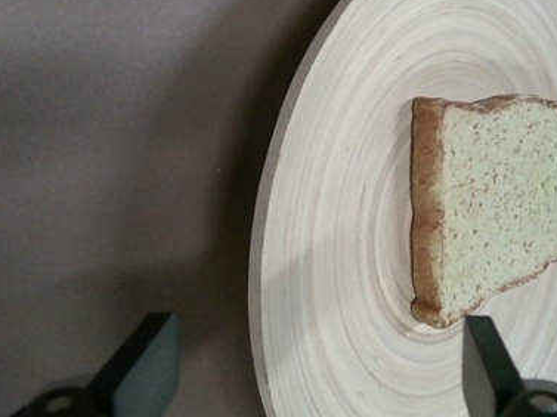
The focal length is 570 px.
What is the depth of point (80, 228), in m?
0.194
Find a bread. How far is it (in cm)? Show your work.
Pixel: (500, 163)
Endpoints: (498, 96), (498, 292)
Span in the image = 292 - 96 = 196 px
Actual span ≈ 11.0 cm
Depth = focal length * actual span / span in the image = 570 * 11.0 / 196 = 32.0 cm
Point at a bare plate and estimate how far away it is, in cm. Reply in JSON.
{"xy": [463, 15], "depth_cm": 29.9}
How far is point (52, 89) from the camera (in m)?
0.186
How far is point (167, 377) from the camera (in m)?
0.148
